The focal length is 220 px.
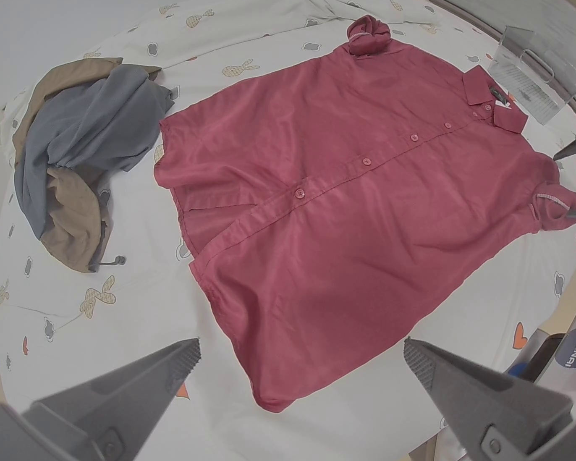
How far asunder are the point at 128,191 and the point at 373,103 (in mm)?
436

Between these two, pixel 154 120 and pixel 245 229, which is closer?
pixel 245 229

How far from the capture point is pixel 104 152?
0.923 ft

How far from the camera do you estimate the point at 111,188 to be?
0.328 metres

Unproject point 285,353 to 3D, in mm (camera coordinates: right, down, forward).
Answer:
(-4, 124, 201)

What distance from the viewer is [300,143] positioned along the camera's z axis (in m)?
0.299

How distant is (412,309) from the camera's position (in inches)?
7.84

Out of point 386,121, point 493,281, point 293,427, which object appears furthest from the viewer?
point 386,121

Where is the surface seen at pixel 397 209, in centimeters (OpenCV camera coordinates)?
(13.7, -2.7, 25.4)

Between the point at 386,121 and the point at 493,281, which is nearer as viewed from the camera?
the point at 493,281

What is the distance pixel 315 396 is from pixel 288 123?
360mm

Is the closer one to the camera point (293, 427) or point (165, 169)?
point (293, 427)

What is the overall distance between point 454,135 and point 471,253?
21.1cm

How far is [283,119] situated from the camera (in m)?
0.315

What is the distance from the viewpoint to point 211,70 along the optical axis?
1.381ft

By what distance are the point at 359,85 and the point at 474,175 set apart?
25.0cm

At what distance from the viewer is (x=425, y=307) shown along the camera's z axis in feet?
0.647

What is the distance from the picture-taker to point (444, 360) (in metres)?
0.057

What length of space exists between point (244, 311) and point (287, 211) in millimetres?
125

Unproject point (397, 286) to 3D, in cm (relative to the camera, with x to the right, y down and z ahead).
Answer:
(11.7, 6.0, 21.3)

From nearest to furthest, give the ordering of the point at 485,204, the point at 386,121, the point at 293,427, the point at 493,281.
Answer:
1. the point at 293,427
2. the point at 493,281
3. the point at 485,204
4. the point at 386,121

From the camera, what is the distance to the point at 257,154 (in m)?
0.303

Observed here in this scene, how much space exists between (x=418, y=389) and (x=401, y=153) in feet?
1.006
